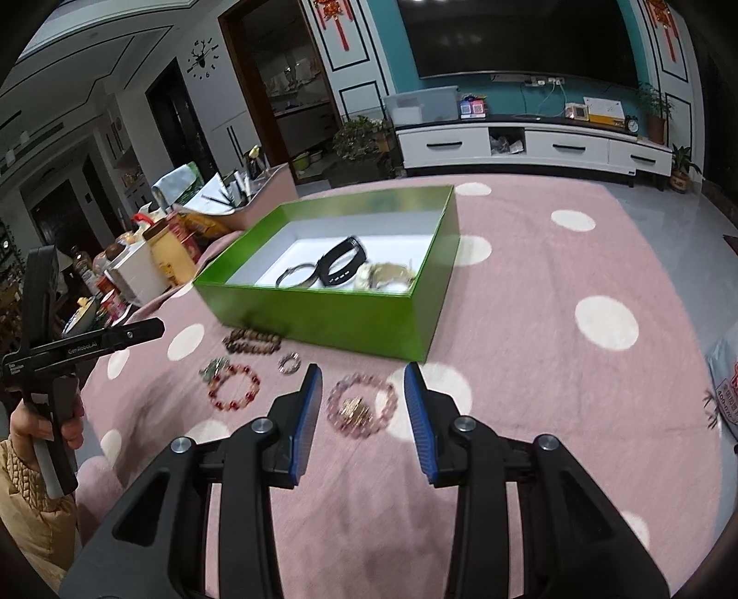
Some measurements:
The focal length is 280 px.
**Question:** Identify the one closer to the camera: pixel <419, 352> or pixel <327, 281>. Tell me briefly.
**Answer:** Should be pixel <419, 352>.

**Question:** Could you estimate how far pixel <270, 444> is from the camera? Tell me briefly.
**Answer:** Estimated at 72 mm.

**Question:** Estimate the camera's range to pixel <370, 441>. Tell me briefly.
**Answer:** About 187 mm.

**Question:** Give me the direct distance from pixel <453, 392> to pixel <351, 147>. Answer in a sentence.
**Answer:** The distance is about 2072 mm.

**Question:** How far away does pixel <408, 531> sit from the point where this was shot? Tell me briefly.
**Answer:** Estimated at 129 mm.

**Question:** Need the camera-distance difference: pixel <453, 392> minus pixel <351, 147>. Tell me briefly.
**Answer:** -1688 mm, approximately.

